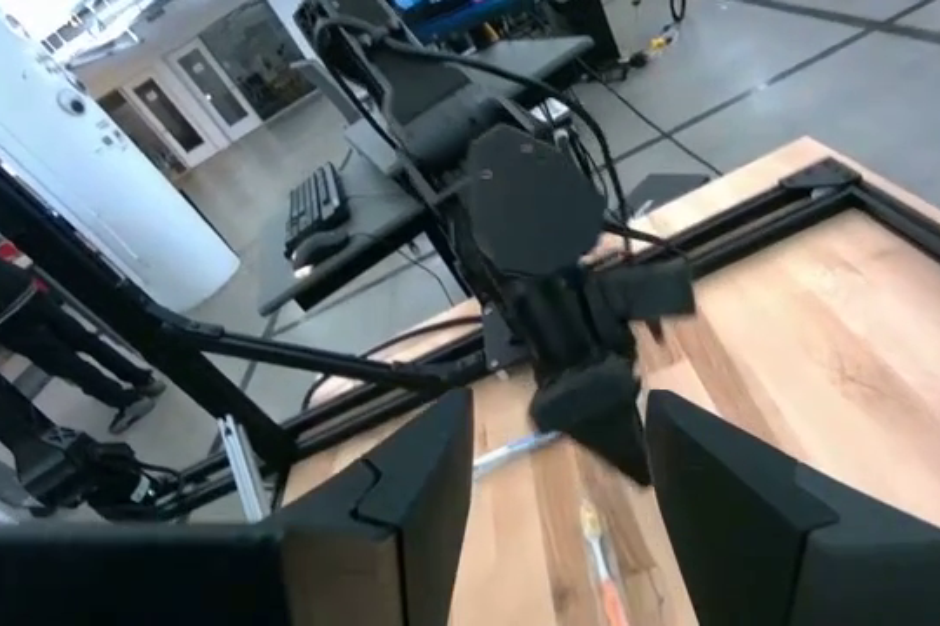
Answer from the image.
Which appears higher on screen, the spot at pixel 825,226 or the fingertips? In the frame, the spot at pixel 825,226 appears higher than the fingertips.
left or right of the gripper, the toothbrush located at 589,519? Hmm, right.
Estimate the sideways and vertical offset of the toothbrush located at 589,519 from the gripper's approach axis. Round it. Move the gripper 6 cm right and 26 cm down.
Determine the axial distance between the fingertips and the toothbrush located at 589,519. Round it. Close to 28 cm.
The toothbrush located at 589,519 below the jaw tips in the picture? Yes.
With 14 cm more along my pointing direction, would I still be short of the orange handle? yes
